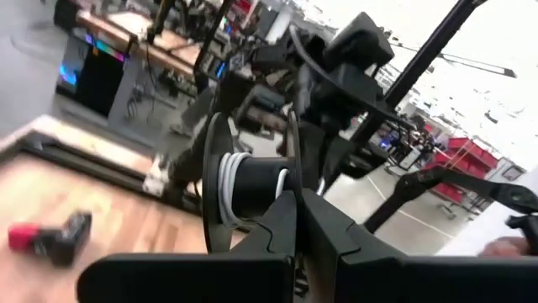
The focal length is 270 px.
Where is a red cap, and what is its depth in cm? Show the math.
Position in the image: (23, 232)
Edges: (23, 224), (23, 249)
Apparent size = 249 - 224 = 25 px
Real size ≈ 4.3 cm
Distance from the camera = focal length * real size / apparent size = 270 * 4.3 / 25 = 46.4 cm
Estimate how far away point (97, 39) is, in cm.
210.5
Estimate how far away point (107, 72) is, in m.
2.186
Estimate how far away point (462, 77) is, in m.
4.425
